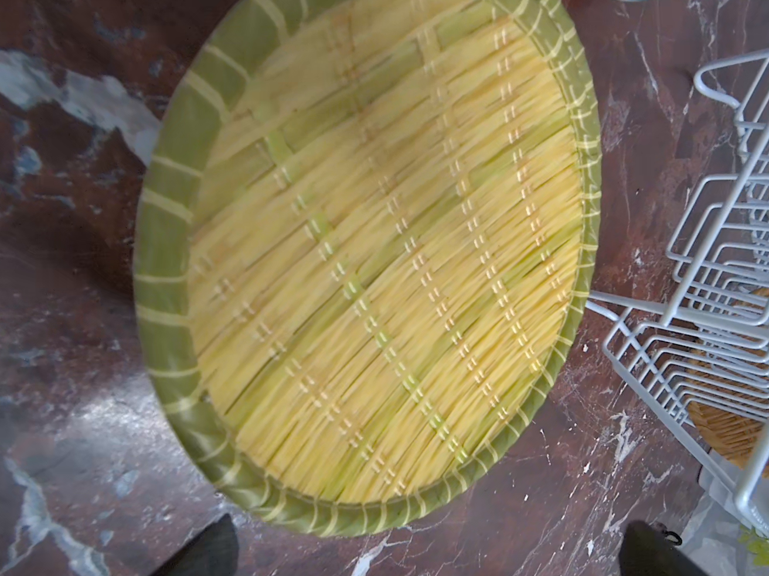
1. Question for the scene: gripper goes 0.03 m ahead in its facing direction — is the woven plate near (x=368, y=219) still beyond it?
yes
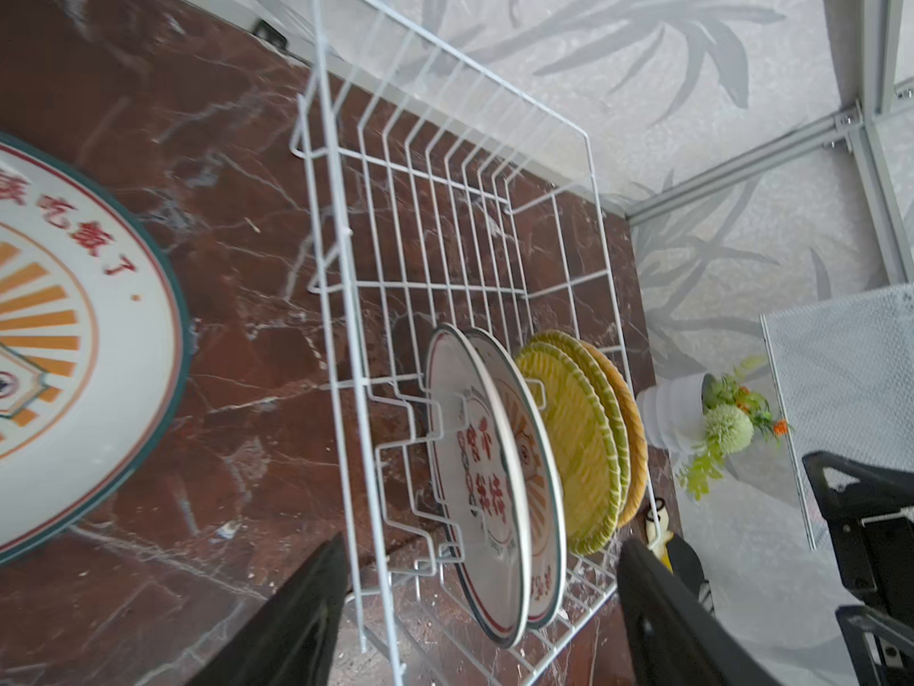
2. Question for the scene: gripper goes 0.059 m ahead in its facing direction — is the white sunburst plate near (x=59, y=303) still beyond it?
yes
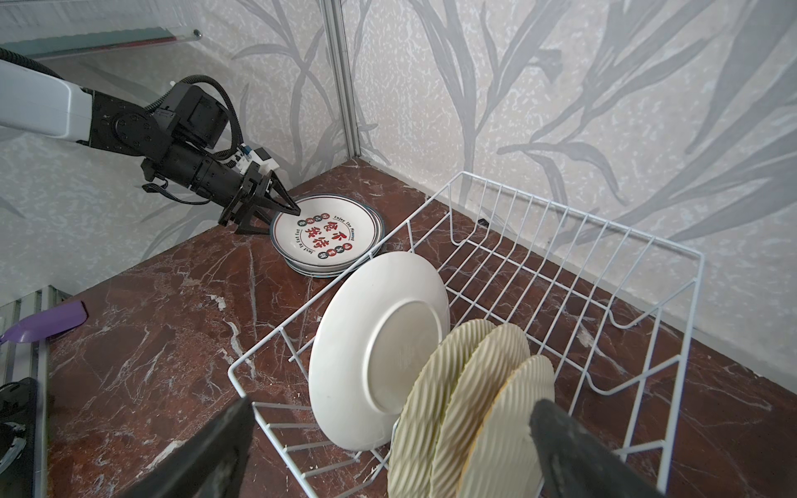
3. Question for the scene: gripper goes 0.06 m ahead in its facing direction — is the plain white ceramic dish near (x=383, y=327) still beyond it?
yes
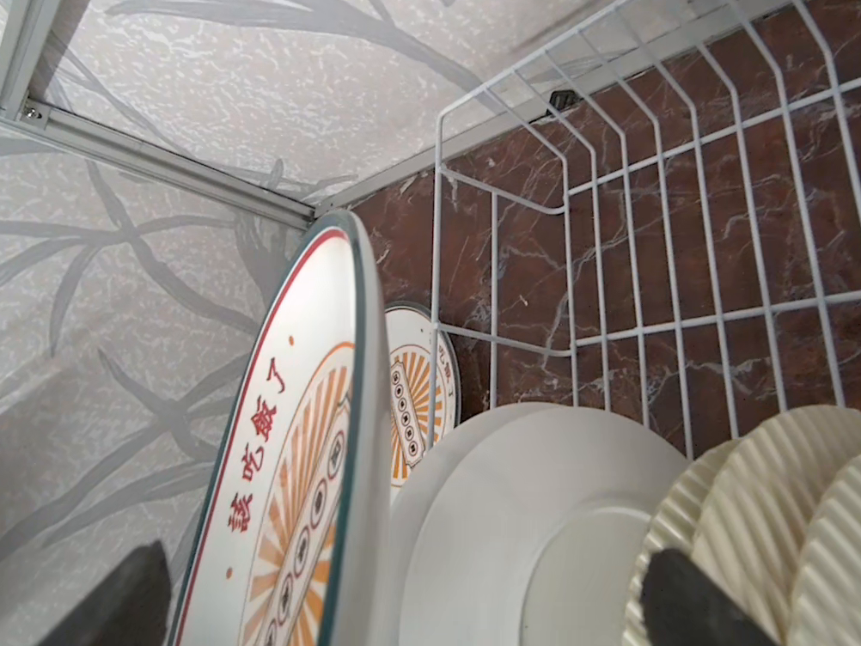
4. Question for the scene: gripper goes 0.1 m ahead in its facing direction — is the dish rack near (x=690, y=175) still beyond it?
yes
